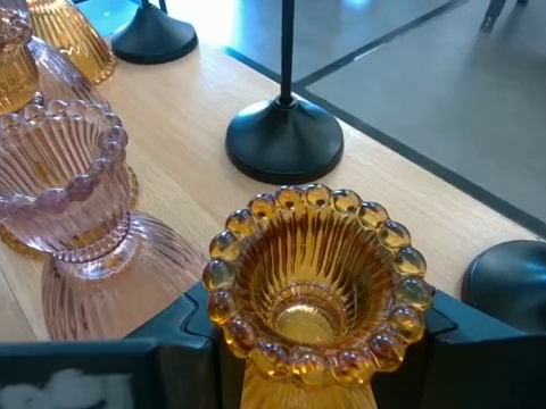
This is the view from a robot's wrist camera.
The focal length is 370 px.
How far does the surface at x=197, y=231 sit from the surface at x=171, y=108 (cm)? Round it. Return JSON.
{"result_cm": 10}

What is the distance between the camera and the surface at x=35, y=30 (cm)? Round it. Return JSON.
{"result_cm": 24}

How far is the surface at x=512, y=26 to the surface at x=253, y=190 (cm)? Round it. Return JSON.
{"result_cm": 301}

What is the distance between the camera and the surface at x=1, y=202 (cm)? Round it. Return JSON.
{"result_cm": 8}

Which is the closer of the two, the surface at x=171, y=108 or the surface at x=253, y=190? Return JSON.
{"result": "surface at x=253, y=190"}

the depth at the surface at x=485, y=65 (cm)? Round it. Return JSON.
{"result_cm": 216}

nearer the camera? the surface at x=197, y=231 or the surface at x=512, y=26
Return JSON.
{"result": "surface at x=197, y=231"}

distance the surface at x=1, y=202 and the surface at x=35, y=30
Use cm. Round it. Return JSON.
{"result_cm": 22}

